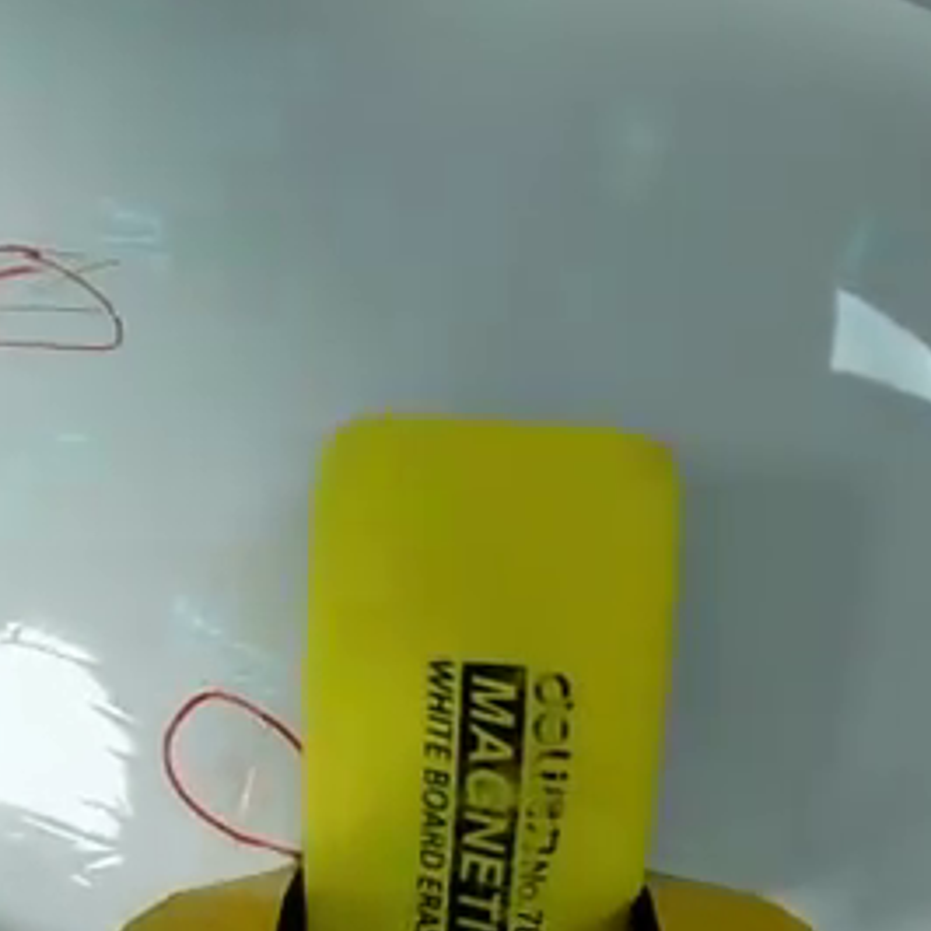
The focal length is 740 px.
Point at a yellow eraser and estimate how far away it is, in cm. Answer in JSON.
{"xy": [491, 561], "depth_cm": 8.9}
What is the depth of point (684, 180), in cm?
12.7
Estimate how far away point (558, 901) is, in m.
0.085
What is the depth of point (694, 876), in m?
0.121
